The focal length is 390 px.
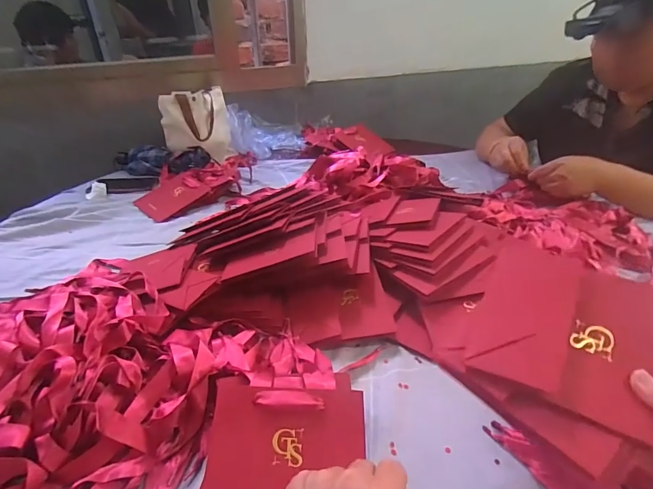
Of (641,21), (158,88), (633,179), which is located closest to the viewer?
(641,21)

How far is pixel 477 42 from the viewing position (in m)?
1.398

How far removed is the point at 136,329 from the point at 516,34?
4.902 feet

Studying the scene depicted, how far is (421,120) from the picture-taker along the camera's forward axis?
59.86 inches

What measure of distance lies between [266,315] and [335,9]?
1111 millimetres

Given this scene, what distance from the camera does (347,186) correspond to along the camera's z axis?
0.836m

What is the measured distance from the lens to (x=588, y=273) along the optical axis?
15.03 inches

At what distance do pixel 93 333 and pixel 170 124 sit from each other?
788 millimetres

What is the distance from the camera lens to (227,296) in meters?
0.581

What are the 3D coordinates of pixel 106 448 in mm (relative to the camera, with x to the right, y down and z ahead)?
(-215, 199, 368)

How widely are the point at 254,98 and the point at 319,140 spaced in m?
0.307

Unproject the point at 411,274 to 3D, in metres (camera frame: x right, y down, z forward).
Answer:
(0.118, 0.042, 0.567)

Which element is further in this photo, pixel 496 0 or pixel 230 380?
pixel 496 0

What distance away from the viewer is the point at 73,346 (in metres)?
0.420

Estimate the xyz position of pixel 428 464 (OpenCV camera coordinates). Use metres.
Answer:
(0.099, 0.217, 0.396)

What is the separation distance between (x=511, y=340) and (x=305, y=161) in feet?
2.942

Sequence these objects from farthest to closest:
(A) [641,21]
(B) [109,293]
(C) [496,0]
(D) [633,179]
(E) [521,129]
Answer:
(C) [496,0]
(E) [521,129]
(D) [633,179]
(A) [641,21]
(B) [109,293]

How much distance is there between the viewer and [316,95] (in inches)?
53.39

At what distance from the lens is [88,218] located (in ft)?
2.774

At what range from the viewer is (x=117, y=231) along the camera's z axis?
803 mm

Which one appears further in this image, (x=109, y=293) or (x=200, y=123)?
(x=200, y=123)

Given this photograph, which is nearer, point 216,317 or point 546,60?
point 216,317

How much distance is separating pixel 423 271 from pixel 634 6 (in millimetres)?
664
